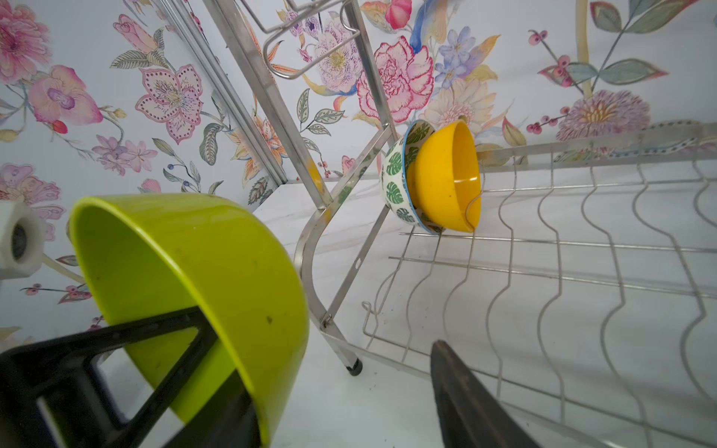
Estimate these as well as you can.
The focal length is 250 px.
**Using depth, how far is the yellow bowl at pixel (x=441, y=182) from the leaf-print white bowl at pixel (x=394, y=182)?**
The distance is about 46 mm.

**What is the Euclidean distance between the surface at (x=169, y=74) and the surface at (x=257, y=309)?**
I'd say 721 mm.

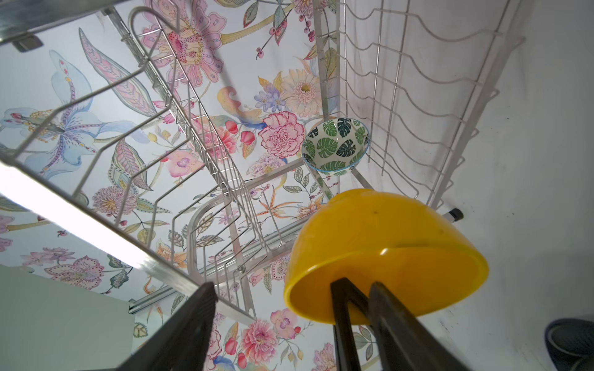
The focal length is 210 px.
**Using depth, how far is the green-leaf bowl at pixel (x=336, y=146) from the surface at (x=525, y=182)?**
The distance is about 264 mm.

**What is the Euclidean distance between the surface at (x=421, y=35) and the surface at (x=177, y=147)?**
I'd say 497 mm.

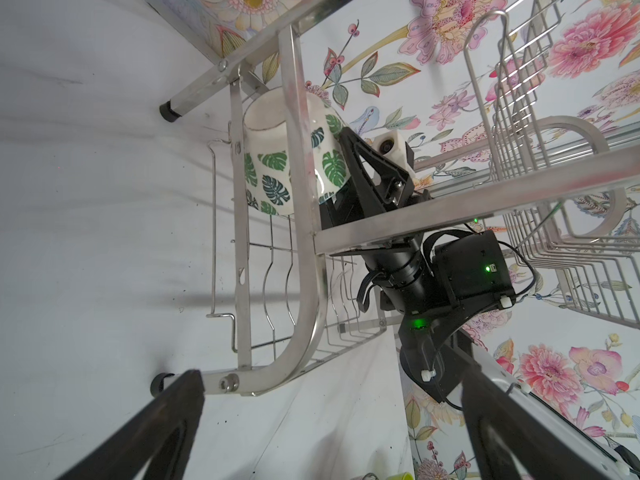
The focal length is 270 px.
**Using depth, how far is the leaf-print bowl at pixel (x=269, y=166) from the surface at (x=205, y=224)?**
The distance is about 113 mm.

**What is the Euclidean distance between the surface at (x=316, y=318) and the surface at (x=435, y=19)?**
I'd say 428 mm.

